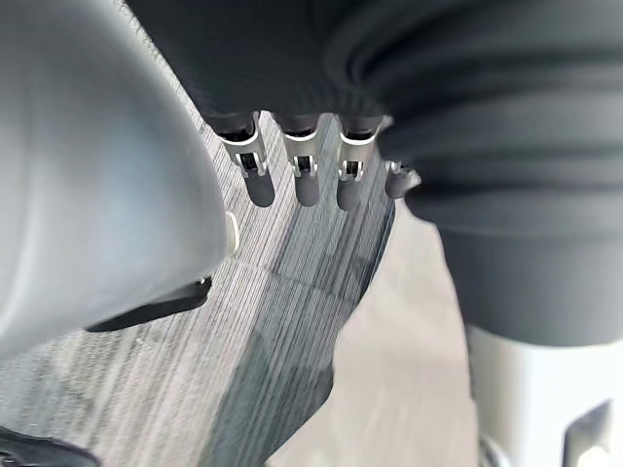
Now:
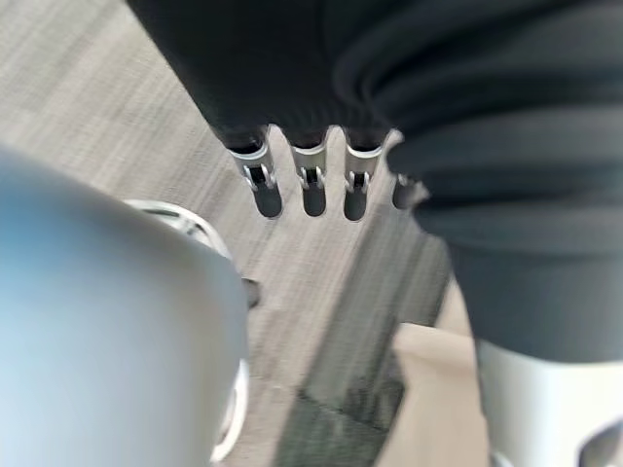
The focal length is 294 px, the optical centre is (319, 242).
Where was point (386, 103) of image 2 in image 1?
on the gripper
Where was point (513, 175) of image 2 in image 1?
on the gripper
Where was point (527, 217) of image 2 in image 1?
on the gripper
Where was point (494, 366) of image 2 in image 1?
on the gripper
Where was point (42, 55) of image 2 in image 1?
out of view
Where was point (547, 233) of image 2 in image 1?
on the gripper
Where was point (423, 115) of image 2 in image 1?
on the gripper
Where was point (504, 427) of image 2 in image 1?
on the gripper
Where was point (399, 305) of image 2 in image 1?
hidden
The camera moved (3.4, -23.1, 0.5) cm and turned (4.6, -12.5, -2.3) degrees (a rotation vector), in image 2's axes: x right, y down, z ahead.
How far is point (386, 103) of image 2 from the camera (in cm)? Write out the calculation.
In image 1: it moves with the camera, so can't triangulate
Depth ~ 6.2 cm
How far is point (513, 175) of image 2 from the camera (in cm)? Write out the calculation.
In image 1: it moves with the camera, so can't triangulate
Depth ~ 5.0 cm
